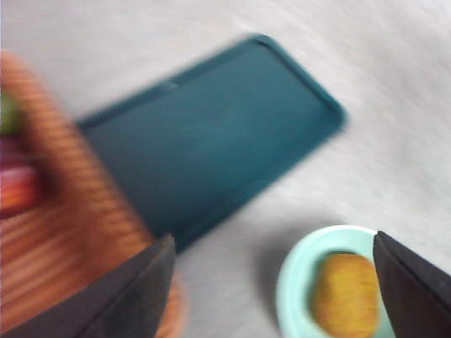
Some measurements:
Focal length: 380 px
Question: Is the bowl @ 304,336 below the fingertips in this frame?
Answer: yes

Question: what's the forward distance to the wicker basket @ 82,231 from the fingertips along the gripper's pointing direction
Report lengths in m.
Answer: 0.166 metres

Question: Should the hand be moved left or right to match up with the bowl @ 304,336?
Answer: right

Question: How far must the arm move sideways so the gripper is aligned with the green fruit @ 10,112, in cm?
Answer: 21.3 centimetres to the left

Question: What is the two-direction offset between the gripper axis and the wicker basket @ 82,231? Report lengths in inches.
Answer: 6.2 inches to the left; 3.9 inches down

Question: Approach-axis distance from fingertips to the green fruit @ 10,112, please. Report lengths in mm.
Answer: 194 millimetres

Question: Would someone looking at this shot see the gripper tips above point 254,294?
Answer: yes

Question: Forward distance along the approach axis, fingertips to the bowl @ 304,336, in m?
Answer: 0.144 metres

